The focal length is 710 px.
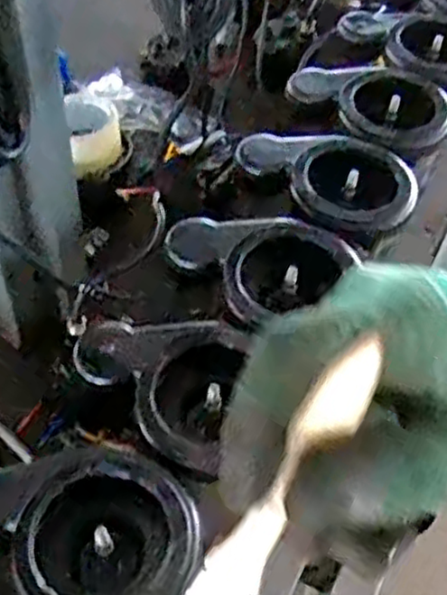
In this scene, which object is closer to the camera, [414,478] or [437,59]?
[414,478]

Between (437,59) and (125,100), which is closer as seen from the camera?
(437,59)

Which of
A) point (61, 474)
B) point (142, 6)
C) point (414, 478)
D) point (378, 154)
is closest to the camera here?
point (414, 478)

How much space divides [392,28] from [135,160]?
32.1cm

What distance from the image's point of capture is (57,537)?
44.5 centimetres

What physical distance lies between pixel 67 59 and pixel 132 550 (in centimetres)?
68.5

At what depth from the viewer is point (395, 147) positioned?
683mm

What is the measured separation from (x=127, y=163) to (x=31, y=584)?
1.724ft

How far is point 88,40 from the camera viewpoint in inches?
35.63

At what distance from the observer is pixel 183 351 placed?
0.53 metres

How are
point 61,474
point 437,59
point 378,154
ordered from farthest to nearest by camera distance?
point 437,59 > point 378,154 > point 61,474

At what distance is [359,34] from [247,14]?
0.21 metres

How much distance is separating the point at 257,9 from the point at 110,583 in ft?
2.52

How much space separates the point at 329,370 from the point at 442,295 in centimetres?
4.3

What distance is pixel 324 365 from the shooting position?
0.20 m

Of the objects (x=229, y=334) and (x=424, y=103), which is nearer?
(x=229, y=334)

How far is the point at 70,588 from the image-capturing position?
0.43 m

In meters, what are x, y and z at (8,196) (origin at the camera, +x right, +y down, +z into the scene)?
(-0.178, -0.084, 0.590)

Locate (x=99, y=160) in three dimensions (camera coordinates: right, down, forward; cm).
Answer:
(-13.8, -15.2, 79.4)

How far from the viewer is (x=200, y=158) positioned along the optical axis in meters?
0.82

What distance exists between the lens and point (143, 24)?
879 mm

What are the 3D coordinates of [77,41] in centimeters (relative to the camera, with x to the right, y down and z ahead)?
(-18.6, -32.6, 90.8)

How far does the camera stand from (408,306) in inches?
8.35
